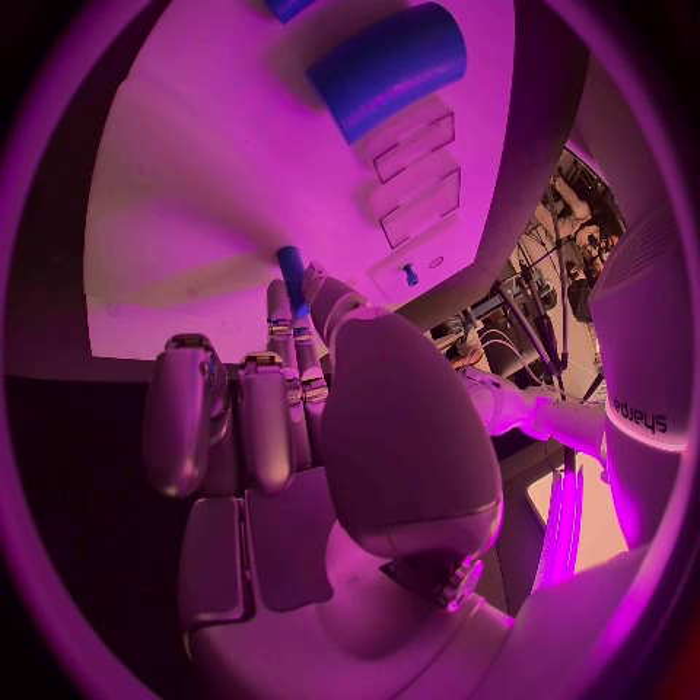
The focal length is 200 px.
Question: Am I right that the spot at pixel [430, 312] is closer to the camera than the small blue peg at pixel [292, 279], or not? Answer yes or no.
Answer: no

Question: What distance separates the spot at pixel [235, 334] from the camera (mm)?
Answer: 205 millimeters

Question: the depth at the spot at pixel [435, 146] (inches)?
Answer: 3.5 inches

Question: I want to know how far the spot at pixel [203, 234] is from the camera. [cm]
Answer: 9.6 centimeters

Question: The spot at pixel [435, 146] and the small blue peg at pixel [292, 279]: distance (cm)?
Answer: 11.8 centimeters

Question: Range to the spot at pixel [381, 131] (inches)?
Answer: 3.3 inches

